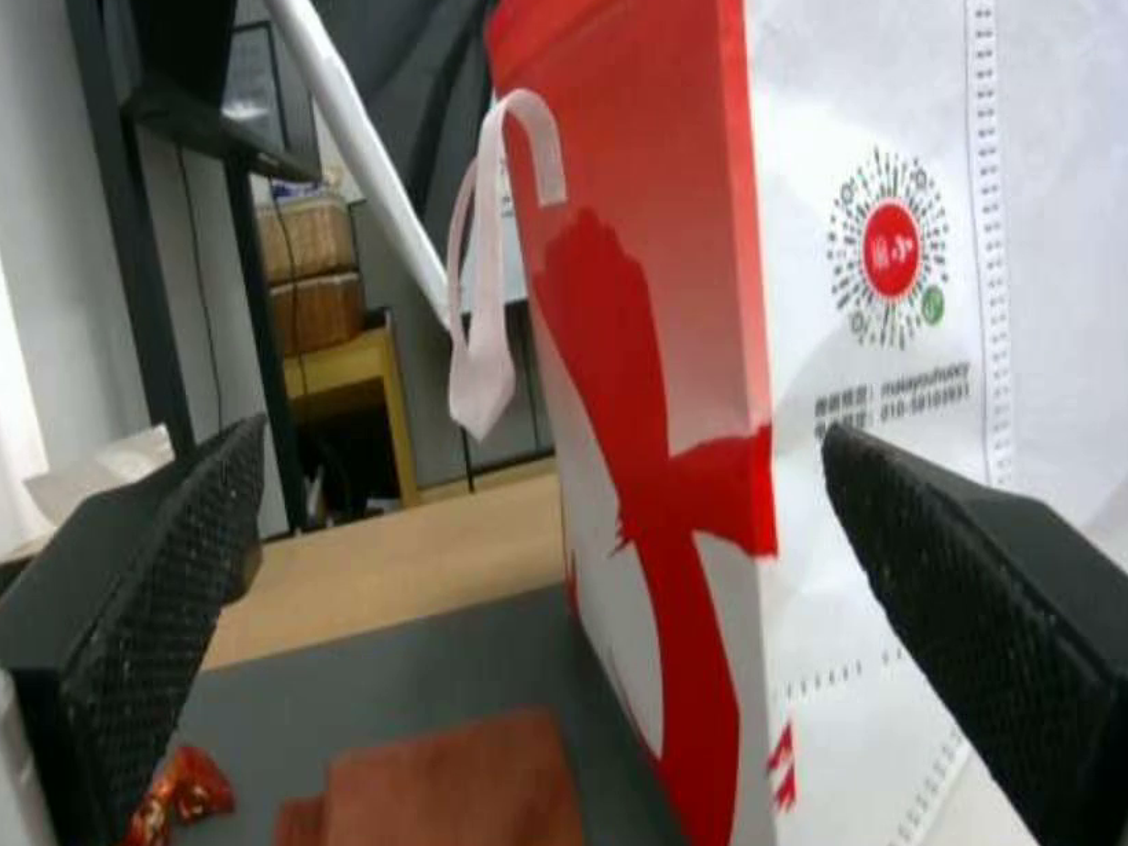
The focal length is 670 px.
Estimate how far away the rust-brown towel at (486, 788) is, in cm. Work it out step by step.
Physical size ≈ 12.7 cm
Opposite edges: (326, 791), (574, 787)
Apparent size = √((574 - 326)² + (791 - 787)²) = 248 px
Distance = focal length · physical size / apparent size = 670 · 12.7 / 248 = 34.3 cm
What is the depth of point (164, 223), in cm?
98.6
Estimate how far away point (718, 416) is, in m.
0.213
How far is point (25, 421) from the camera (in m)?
0.766
